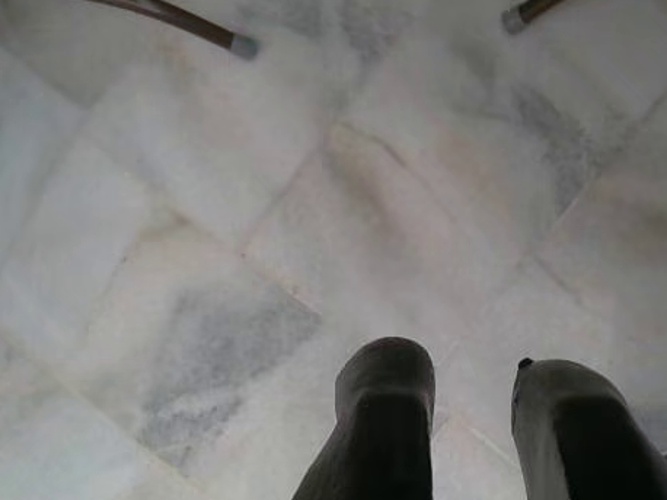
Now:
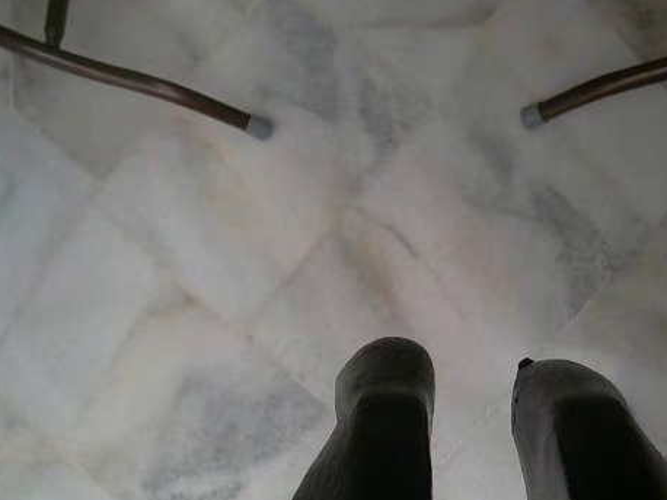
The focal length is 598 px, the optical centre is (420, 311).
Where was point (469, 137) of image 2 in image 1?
[452, 46]
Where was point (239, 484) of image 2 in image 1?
[239, 399]
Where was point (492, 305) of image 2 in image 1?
[482, 208]
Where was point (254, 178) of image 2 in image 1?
[240, 98]
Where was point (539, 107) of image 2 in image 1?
[519, 9]
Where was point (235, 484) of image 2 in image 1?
[234, 400]
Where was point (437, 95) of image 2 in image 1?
[418, 6]
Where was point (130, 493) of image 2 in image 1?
[131, 415]
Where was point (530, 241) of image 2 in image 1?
[516, 143]
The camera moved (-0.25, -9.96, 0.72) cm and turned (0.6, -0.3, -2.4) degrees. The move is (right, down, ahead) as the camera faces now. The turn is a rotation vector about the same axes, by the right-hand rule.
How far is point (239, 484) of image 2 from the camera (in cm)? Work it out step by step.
In image 1: (239, 399)
Lens distortion: small
Without the rotation = (239, 399) rotated by (-0.6, 0.3, 2.4) degrees = (238, 398)
Shift in y = 398 − 484 = -86 px
Pixels from centre = 398 − 311 = 87 px
Depth = (focal length × move down − pixels from centre × move ahead) / shift = (598 × (-9.96) − 87 × 0.72) / (-86) = (-5956.08 − 62.64) / (-86) = -6018.72 / (-86) = 70.0 cm
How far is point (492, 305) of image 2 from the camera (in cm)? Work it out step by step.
In image 1: (482, 208)
Lens distortion: small
Without the rotation = (482, 208) rotated by (-0.6, 0.3, 2.4) degrees = (489, 217)
Shift in y = 217 − 305 = -88 px
Pixels from centre = 217 − 311 = -94 px
Depth = (focal length × move down − pixels from centre × move ahead) / shift = (598 × (-9.96) − (-94) × 0.72) / (-88) = (-5956.08 − (-67.68)) / (-88) = -5888.4 / (-88) = 66.9 cm
